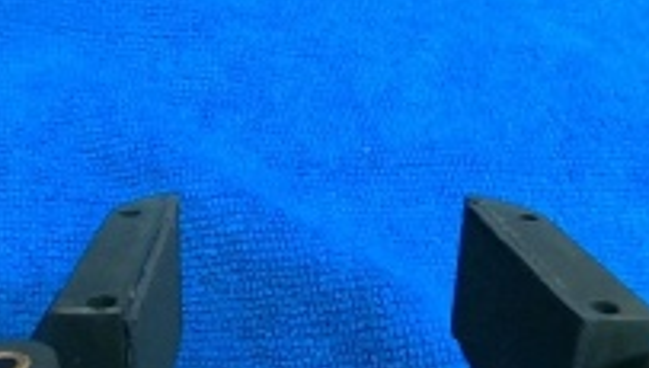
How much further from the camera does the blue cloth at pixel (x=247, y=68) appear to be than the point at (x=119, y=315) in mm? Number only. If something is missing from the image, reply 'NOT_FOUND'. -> 114
